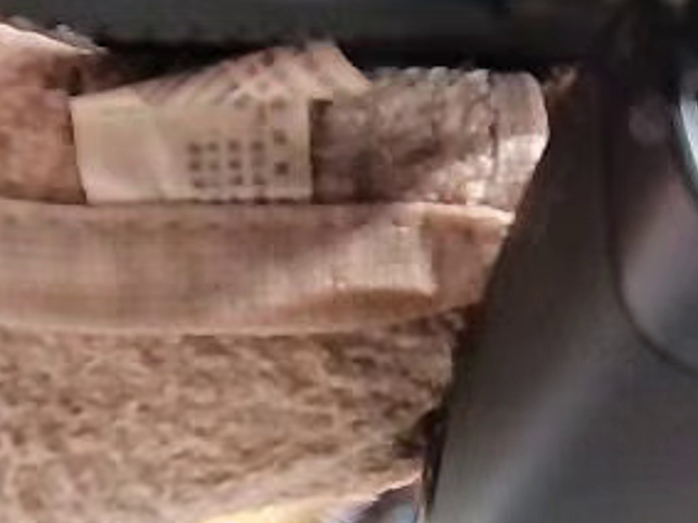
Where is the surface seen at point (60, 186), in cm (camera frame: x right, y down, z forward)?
(-3.1, -0.8, 8.2)

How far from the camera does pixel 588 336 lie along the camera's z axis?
6.1 centimetres

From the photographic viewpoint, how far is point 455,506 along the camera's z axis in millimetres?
86

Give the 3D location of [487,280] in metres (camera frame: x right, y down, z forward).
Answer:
(0.015, 0.002, 0.078)

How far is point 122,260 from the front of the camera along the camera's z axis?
0.082m

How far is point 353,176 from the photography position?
0.079 m

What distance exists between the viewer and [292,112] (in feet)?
0.252

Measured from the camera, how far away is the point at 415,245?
0.262ft

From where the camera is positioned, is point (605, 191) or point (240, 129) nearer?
point (605, 191)

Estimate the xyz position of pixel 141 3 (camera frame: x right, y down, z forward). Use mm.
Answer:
(-18, -23, 69)

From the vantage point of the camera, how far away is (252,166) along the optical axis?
0.079 m

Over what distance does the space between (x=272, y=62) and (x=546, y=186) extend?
30mm

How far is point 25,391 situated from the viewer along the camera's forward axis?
0.093m

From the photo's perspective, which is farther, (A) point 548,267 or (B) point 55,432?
(B) point 55,432

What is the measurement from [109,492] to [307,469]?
0.080 feet

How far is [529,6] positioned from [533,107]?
0.012 m

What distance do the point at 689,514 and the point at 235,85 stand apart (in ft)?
0.200

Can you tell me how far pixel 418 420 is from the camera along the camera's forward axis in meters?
0.089

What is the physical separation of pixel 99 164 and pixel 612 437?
58mm
